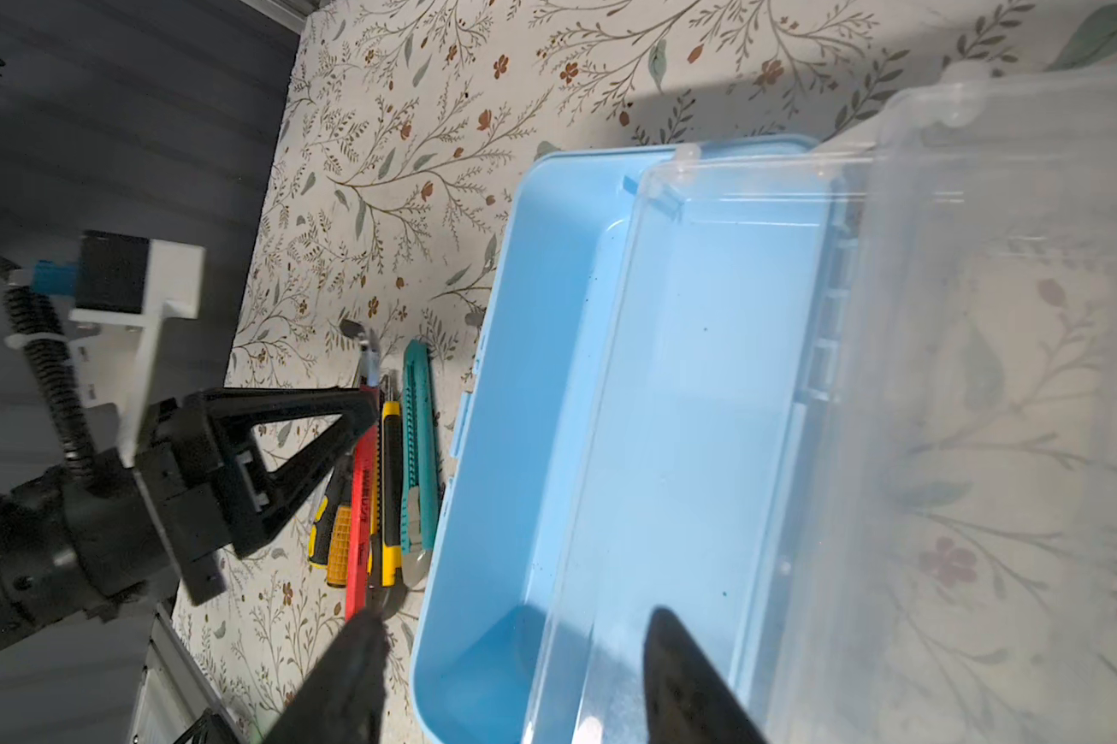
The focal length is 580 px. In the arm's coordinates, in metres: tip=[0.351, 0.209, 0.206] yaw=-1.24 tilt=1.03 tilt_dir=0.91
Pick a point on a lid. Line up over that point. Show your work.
Lid: pixel (1013, 477)
Spot straight below the gripper: (835, 570)
Error right in the image ≈ 0.062 m
Error up in the image ≈ 0.030 m
Image right, in the arm's axes = (cos(yaw), sin(yaw)) = (cos(-1.24), sin(-1.24)) = (0.325, -0.946)
Image up, in the arm's axes = (-sin(yaw), cos(yaw)) = (0.946, 0.325)
Move = error right · image right + error up · image up = 0.062 · (0.325, -0.946) + 0.030 · (0.946, 0.325) = (0.049, -0.049) m
Goal = tip + move = (0.351, 0.209) + (0.049, -0.049) = (0.400, 0.160) m
Length of the move = √(0.049² + (-0.049)²) = 0.069 m
Already lined up (within 0.02 m)? 0.069 ≥ 0.02, so no
